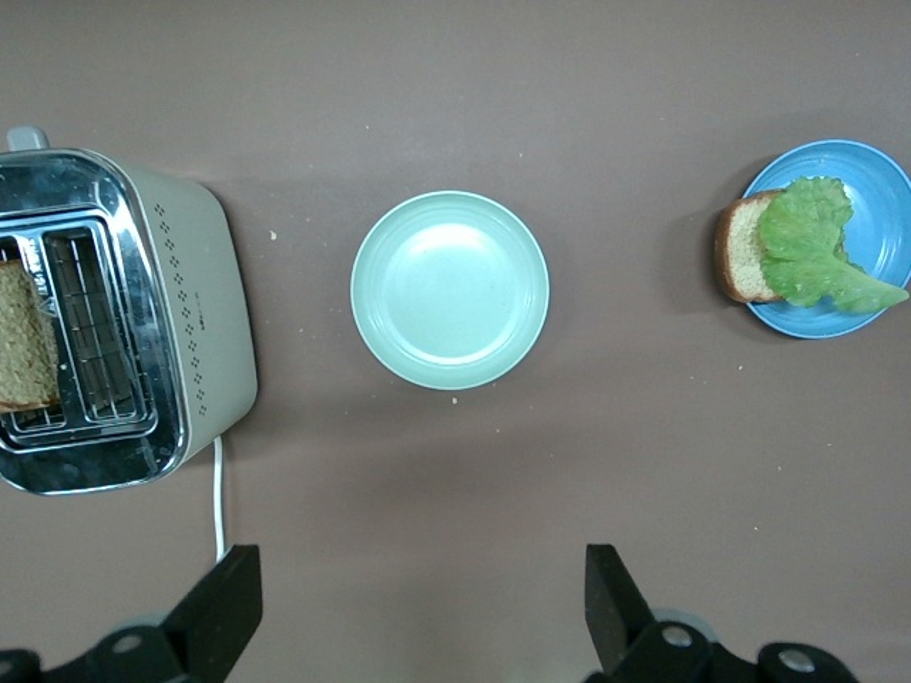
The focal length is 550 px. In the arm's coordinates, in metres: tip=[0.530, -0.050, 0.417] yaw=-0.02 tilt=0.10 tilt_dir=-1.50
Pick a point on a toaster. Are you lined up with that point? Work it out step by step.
Toaster: at (124, 248)
Where the gripper would land: (446, 331)
Error right in the image ≈ -0.221 m
Error up in the image ≈ 0.093 m
Image right, in the arm's axes = (cos(yaw), sin(yaw)) = (cos(-0.02), sin(-0.02)) = (1.000, -0.020)
Image up, in the arm's axes = (-sin(yaw), cos(yaw)) = (0.020, 1.000)
Move = error right × image right + error up × image up = -0.221 × (1.000, -0.020) + 0.093 × (0.020, 1.000) = (-0.219, 0.097) m
Goal = tip + move = (0.530, -0.050) + (-0.219, 0.097) = (0.311, 0.047) m
Length of the move = √((-0.219)² + 0.097²) = 0.240 m
Lined up (within 0.02 m)? 0.240 ≥ 0.02, so no
